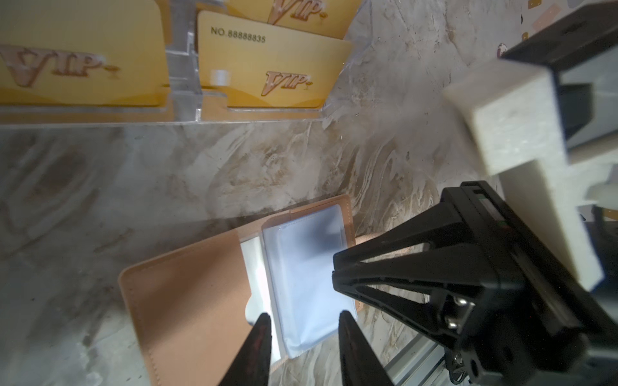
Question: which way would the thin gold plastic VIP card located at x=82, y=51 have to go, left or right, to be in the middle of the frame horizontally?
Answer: right

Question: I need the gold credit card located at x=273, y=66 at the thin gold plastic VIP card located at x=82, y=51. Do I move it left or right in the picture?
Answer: left

